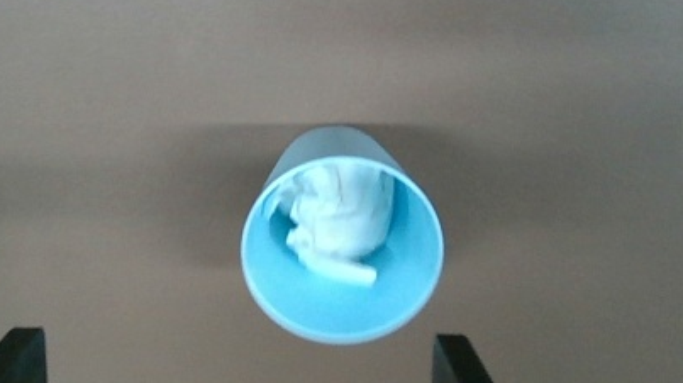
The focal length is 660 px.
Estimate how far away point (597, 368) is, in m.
0.35
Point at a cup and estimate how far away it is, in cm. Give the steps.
Position in the image: (322, 309)
Opposite edges: (270, 177), (411, 318)
Size in pixels = √((411 - 270)² + (318 - 177)²) = 199 px
True size ≈ 8.0 cm
Distance = focal length · true size / size in pixels = 660 · 8.0 / 199 = 26.5 cm
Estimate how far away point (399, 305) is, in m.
0.27
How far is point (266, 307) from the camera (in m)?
0.26
